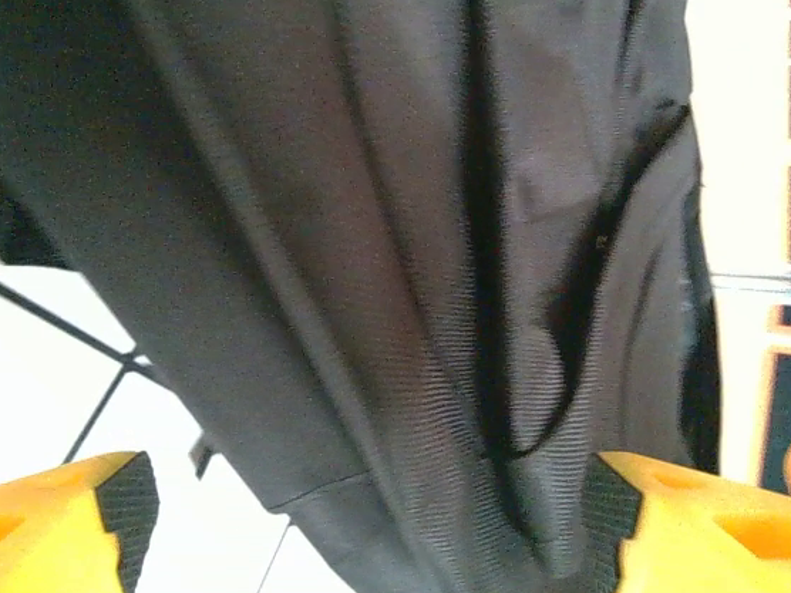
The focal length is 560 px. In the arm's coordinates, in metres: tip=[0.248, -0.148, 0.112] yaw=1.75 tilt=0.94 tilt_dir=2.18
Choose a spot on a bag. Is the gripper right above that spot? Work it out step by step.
Bag: pixel (377, 214)
Spot straight below the gripper: (83, 370)
Offset right in the picture ≈ 0.003 m
Offset up in the picture ≈ 0.043 m
Picture right, in the arm's axes = (cos(yaw), sin(yaw)) = (cos(1.75), sin(1.75)) = (-0.178, 0.984)
Picture up, in the arm's axes = (-sin(yaw), cos(yaw)) = (-0.984, -0.178)
Move = offset right × picture right + offset up × picture up = 0.003 × (-0.178, 0.984) + 0.043 × (-0.984, -0.178) = (-0.043, -0.005) m
Goal = tip + move = (0.248, -0.148) + (-0.043, -0.005) = (0.205, -0.153) m
Distance to move = √((-0.043)² + (-0.005)²) = 0.043 m
Lined up (within 0.02 m)? 0.043 ≥ 0.02, so no
